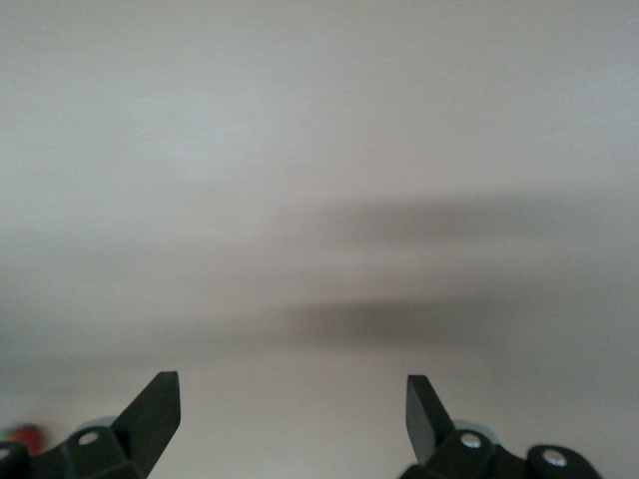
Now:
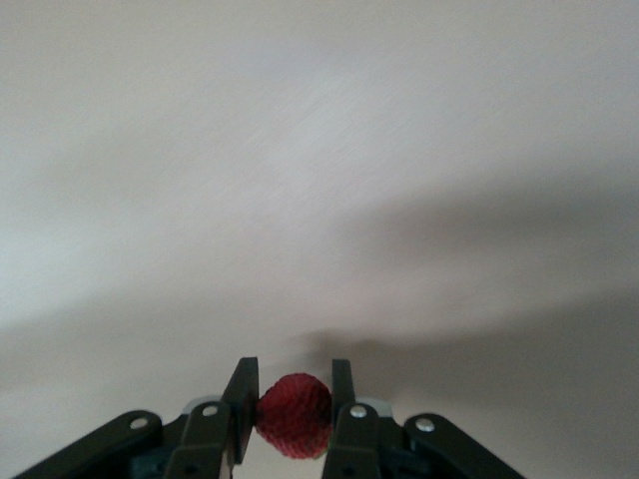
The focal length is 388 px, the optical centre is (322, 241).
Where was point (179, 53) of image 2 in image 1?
[111, 136]
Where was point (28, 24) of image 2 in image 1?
out of view
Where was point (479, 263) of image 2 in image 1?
[279, 313]
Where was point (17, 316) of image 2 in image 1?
out of view
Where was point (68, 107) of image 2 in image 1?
[11, 143]
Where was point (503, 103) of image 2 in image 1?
[305, 228]
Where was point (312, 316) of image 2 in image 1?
[174, 325]
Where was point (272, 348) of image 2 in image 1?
[144, 341]
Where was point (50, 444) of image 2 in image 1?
out of view
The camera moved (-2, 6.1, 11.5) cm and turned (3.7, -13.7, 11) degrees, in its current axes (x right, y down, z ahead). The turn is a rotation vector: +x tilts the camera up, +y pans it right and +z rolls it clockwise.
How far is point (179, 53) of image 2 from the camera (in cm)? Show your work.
Match in image 1: (111, 136)
Lens distortion: small
Corrected for the turn = (111, 136) rotated by (-3.7, 13.7, -11) degrees = (209, 200)
Parallax in y = 200 - 53 = 147 px
Pixels from centre = 200 - 241 = -41 px
Depth = (focal length × move down - pixels from centre × move ahead) / parallax = (388 × 6.1 - (-41) × 11.5) / 147 = (2366.8 - (-471.5)) / 147 = 2838.3 / 147 = 19.3 cm
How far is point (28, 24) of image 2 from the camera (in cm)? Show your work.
Match in image 1: out of view, so can't triangulate
Estimated depth ≈ 21.2 cm
